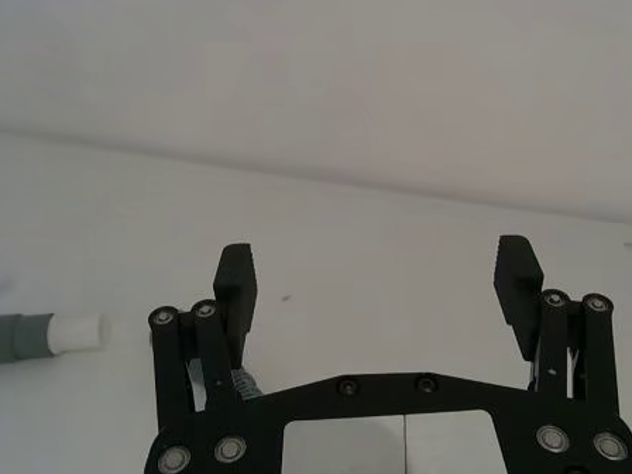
Comparing how far the spot at (119, 130) and the spot at (377, 229) are from the camera, the nearer is the spot at (377, 229).
The depth of the spot at (114, 377) is 322 millimetres.
The camera sees the spot at (240, 436) at a depth of 113 millimetres.
The camera sees the spot at (487, 232) at a depth of 428 millimetres.
Looking through the camera, the spot at (212, 439) is about 113 millimetres away.
